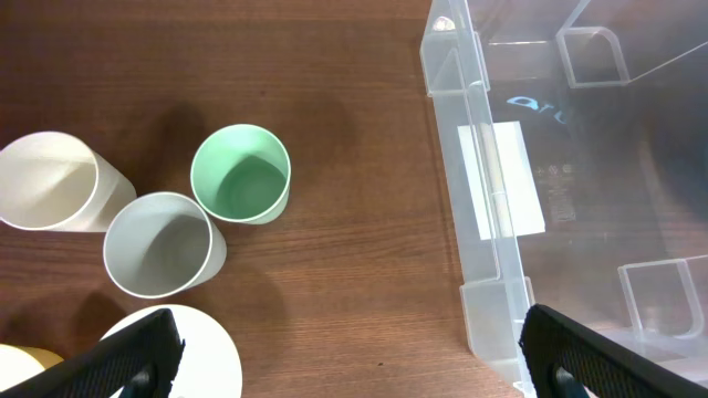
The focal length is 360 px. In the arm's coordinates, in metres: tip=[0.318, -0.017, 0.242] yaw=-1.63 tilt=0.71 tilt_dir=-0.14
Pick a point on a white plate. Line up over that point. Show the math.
White plate: at (195, 354)
Where the gripper would land: (335, 303)
Error right in the picture ~ -0.122 m
Error up in the picture ~ -0.043 m
Picture right, in the arm's axes = (cos(yaw), sin(yaw)) = (cos(-1.63), sin(-1.63)) = (-0.059, -0.998)
Picture up, in the arm's axes = (-sin(yaw), cos(yaw)) = (0.998, -0.059)
Move = error right * picture right + error up * picture up = -0.122 * (-0.059, -0.998) + (-0.043) * (0.998, -0.059) = (-0.036, 0.124) m
New position = tip + move = (0.318, -0.017) + (-0.036, 0.124) = (0.282, 0.107) m
Length of the move = sqrt((-0.036)**2 + 0.124**2) = 0.129 m
Lined up before the move (within 0.02 m)? 0.129 >= 0.02, so no
